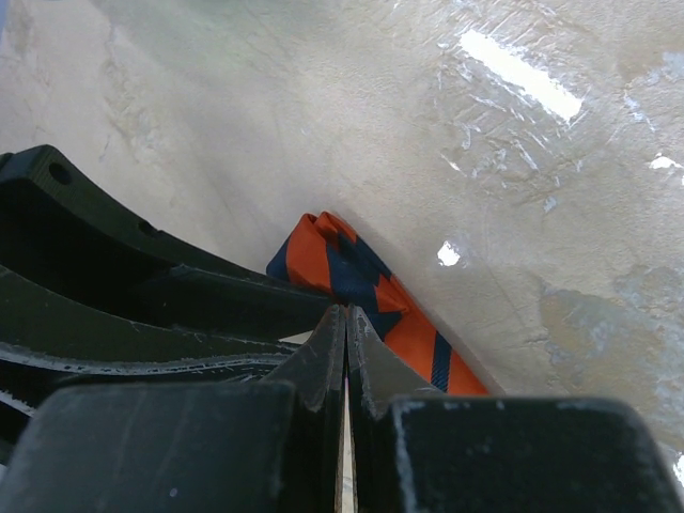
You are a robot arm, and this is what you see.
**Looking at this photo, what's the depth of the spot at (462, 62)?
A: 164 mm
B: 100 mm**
A

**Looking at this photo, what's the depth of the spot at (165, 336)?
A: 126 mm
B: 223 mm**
A

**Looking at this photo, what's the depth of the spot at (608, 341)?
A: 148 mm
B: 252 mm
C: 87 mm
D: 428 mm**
A

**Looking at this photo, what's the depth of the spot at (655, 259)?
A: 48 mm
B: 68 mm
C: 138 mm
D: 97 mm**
C

